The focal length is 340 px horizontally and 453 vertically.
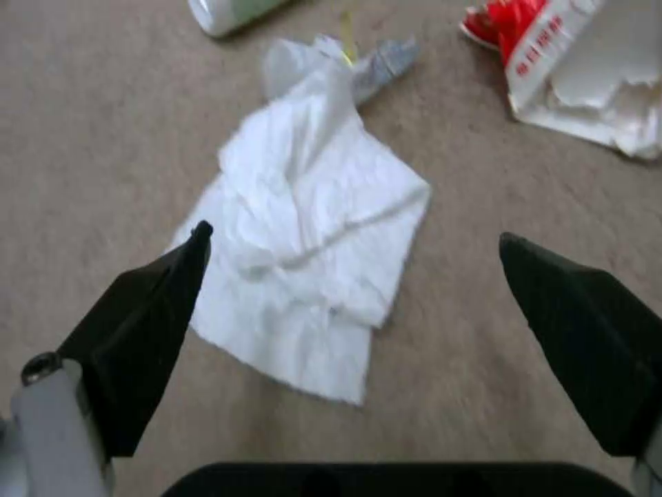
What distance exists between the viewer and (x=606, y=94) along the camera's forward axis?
0.17 meters

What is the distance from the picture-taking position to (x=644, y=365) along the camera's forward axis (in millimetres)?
69

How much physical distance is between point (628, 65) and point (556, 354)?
146 mm

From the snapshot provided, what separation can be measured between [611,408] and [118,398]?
0.366 feet

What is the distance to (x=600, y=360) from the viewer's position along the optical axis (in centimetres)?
7.9

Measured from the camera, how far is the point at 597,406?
0.08 metres

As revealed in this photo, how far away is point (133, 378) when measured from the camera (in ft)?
0.25

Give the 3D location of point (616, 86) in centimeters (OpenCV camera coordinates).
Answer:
(14.7, -6.4, 17.2)

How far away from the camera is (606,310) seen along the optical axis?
8.0cm

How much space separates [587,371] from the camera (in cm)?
8.4

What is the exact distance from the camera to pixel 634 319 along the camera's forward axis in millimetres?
78

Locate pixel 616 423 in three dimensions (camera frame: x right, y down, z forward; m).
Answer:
(0.065, 0.030, 0.076)

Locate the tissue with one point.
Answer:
(310, 255)
